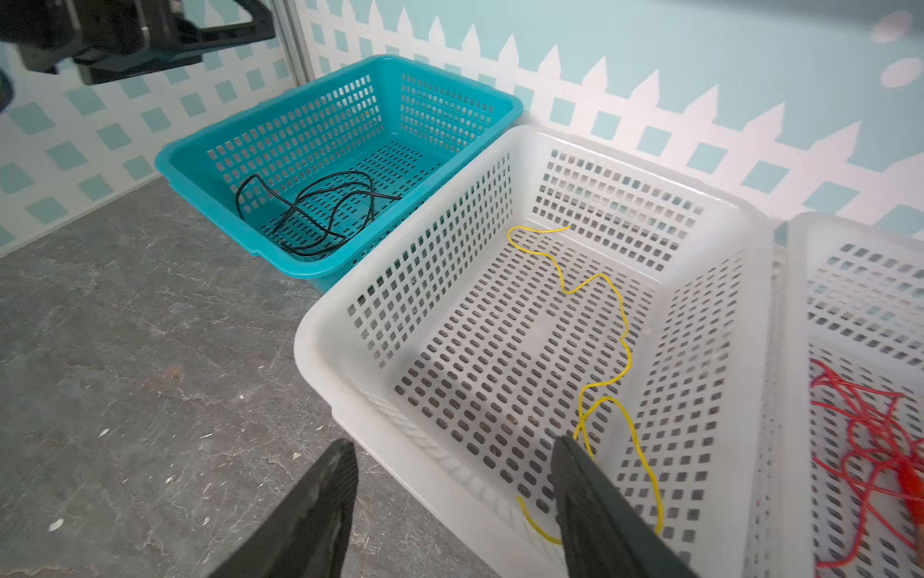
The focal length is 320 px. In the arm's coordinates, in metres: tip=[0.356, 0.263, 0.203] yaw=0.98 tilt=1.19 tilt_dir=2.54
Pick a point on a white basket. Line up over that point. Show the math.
White basket: at (447, 350)
Where the gripper would land: (446, 509)
Offset right in the picture ~ 0.001 m
Offset up in the picture ~ 0.135 m
Picture right, in the arm's axes = (cos(yaw), sin(yaw)) = (cos(0.98), sin(0.98)) = (0.557, 0.830)
Picture up, in the arm's axes = (-sin(yaw), cos(yaw)) = (-0.830, 0.557)
Move = offset right * picture right + offset up * picture up = 0.001 * (0.557, 0.830) + 0.135 * (-0.830, 0.557) = (-0.111, 0.076) m
Target = tip + move = (0.356, 0.263) + (-0.111, 0.076) = (0.245, 0.339) m
Length of the move = sqrt((-0.111)**2 + 0.076**2) = 0.135 m
Already lined up (within 0.02 m)? 0.135 >= 0.02, so no
